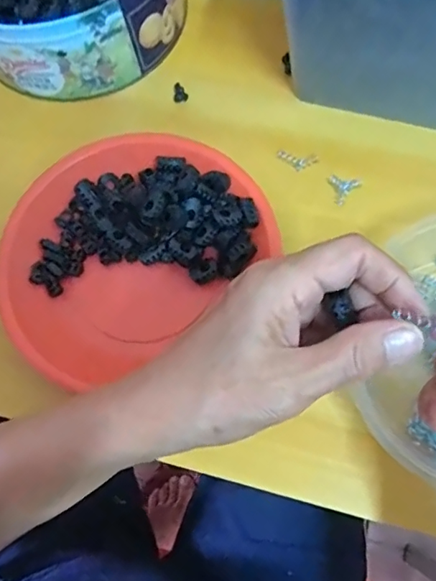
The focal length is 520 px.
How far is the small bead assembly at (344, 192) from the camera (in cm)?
39.8
